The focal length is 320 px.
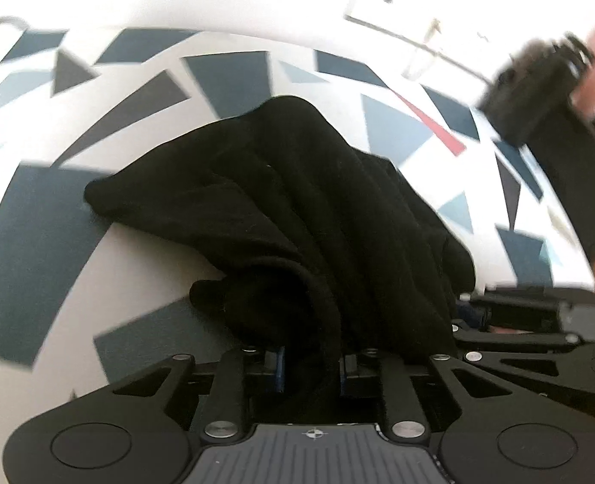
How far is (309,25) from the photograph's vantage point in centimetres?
32.5

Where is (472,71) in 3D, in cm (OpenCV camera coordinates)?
(25.4, -25.8, 37.6)

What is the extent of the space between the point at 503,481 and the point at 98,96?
1.018ft

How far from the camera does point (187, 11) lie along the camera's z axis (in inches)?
11.39

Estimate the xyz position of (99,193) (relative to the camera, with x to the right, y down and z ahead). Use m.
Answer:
(-0.109, -0.028, 0.151)

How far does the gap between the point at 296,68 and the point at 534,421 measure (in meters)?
0.34

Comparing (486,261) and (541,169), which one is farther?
(541,169)

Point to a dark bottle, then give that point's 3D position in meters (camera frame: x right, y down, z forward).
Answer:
(527, 101), at (0.329, -0.212, 0.343)

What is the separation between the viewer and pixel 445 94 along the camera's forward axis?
0.42m

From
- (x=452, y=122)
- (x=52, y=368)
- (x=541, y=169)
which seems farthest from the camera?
(x=541, y=169)

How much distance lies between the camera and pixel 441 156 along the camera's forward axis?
0.953 feet

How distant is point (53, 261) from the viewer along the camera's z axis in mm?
136

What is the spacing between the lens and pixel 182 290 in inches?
5.96

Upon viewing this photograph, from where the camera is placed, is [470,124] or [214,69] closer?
[214,69]

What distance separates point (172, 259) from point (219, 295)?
1.43 inches

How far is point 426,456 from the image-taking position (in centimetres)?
4.6

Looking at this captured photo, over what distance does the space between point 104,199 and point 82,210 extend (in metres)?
0.02

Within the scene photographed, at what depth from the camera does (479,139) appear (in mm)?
355
